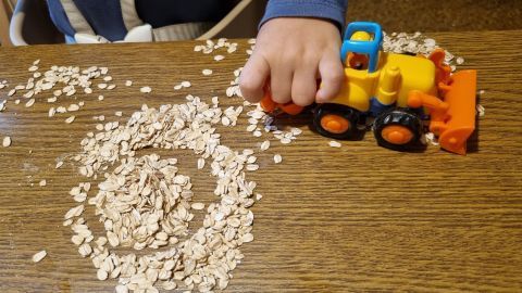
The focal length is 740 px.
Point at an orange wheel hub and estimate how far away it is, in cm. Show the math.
Pixel: (335, 124)
Edges: (321, 120), (349, 127)
Size in pixels = sqrt((349 - 321)**2 + (127 - 120)**2) = 29 px
Physical size ~ 1.9 cm
Depth = focal length * physical size / size in pixels = 740 * 1.9 / 29 = 48.5 cm
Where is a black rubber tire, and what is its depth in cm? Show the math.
Pixel: (399, 120)
Edges: (373, 124), (422, 131)
Size in pixels = sqrt((422 - 373)**2 + (131 - 124)**2) = 49 px
Physical size ~ 3.2 cm
Depth = focal length * physical size / size in pixels = 740 * 3.2 / 49 = 48.3 cm
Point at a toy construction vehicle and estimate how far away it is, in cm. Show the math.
Pixel: (394, 96)
Edges: (268, 91), (474, 109)
Size in pixels = sqrt((474 - 268)**2 + (109 - 91)**2) = 207 px
Physical size ~ 13.4 cm
Depth = focal length * physical size / size in pixels = 740 * 13.4 / 207 = 47.9 cm
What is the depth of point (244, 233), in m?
0.457
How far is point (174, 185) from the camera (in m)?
0.486
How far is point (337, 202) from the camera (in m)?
0.466
